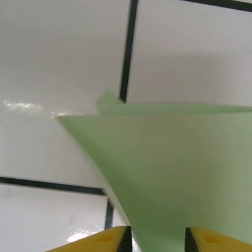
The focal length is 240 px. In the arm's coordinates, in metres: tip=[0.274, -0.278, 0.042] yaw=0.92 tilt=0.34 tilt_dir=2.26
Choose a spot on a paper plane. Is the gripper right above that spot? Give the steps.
Paper plane: pixel (193, 172)
Where the gripper would land: (152, 205)
Offset right in the image ≈ 0.021 m
Offset up in the image ≈ 0.017 m
Image right, in the arm's axes = (cos(yaw), sin(yaw)) = (cos(0.92), sin(0.92)) = (0.606, 0.796)
Image up, in the arm's axes = (-sin(yaw), cos(yaw)) = (-0.796, 0.606)
Move = offset right * image right + offset up * image up = 0.021 * (0.606, 0.796) + 0.017 * (-0.796, 0.606) = (-0.001, 0.027) m
Goal = tip + move = (0.274, -0.278) + (-0.001, 0.027) = (0.273, -0.251) m
Distance to move = sqrt((-0.001)^2 + 0.027^2) = 0.027 m
Lined up (within 0.02 m)? 0.027 >= 0.02, so no
